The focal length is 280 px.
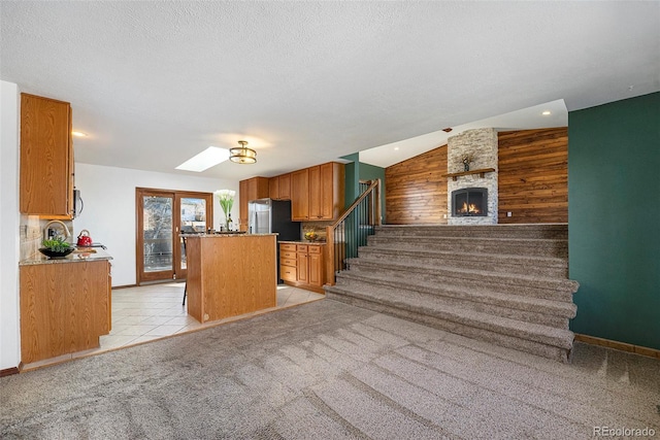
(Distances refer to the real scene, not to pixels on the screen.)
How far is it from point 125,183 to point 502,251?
22.8ft

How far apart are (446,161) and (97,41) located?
28.8ft

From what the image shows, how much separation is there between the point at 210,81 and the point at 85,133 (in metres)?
2.47

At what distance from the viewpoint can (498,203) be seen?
7.79 metres

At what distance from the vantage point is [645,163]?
2686 millimetres

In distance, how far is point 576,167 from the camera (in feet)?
10.0

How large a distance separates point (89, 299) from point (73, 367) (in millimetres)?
598

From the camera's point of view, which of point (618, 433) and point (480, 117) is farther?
point (480, 117)

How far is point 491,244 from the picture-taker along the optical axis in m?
4.20

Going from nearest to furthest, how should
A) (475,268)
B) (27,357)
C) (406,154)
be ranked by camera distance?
(27,357)
(475,268)
(406,154)

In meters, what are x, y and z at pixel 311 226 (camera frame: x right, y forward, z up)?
(-0.42, 6.50, -0.14)

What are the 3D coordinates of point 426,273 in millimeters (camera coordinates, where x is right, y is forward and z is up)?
(1412, 4109, -785)

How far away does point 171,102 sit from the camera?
8.95ft

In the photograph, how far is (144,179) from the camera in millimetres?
5922

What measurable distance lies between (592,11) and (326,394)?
9.50 ft

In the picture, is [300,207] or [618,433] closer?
[618,433]

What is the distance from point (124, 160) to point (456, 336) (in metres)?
5.89

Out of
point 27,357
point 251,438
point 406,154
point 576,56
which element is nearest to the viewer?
point 251,438

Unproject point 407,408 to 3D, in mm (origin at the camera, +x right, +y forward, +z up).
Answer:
(510, 1840, -1237)

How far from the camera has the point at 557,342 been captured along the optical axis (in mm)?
2506

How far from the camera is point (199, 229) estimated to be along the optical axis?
6617 mm

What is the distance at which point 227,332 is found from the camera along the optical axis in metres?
3.21

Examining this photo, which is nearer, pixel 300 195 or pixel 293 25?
pixel 293 25
